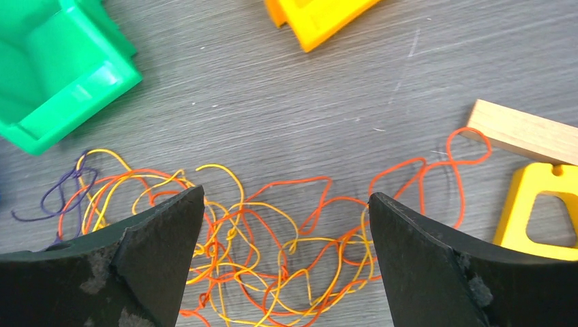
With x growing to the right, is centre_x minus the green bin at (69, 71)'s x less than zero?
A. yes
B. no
B. no

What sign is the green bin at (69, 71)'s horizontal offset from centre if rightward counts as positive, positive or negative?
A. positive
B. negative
B. negative

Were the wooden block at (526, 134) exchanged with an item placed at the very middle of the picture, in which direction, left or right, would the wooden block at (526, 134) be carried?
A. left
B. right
A. left

